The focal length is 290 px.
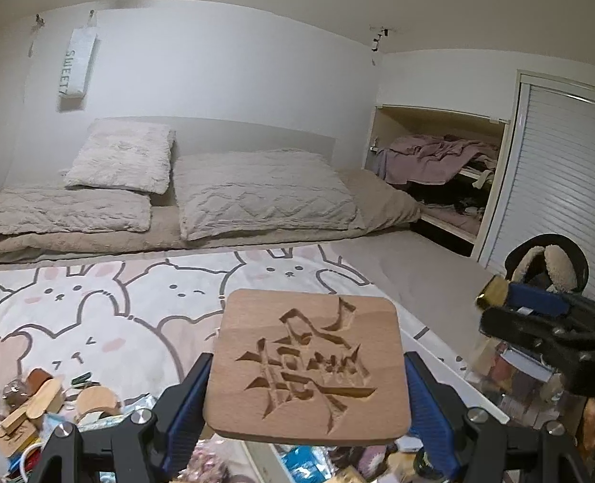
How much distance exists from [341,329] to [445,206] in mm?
1427

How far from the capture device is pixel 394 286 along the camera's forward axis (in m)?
0.796

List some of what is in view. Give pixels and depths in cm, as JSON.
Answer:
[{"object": "square wooden coaster", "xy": [309, 366], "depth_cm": 10.1}, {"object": "rug", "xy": [119, 297], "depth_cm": 56.8}, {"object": "dark bag", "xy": [539, 265], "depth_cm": 41.1}]

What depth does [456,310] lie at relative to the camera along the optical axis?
70.9 centimetres

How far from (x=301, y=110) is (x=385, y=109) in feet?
1.664

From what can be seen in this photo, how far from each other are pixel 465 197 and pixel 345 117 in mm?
757

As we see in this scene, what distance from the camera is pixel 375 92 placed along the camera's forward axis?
1.510 metres

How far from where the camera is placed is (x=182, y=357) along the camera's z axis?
1.471 feet

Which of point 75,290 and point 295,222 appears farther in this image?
point 295,222

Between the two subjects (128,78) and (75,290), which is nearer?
(75,290)

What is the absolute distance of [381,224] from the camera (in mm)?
1210

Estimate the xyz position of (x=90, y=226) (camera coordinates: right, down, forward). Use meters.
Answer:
(-0.629, -0.066, 0.731)

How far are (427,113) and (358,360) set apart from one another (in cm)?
153.7

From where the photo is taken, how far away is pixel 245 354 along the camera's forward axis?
0.102m

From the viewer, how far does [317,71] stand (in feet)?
4.325

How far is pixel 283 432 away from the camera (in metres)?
0.081

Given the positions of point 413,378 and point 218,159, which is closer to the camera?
point 413,378

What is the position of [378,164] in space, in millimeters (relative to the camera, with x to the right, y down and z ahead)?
(442, -440, 1556)
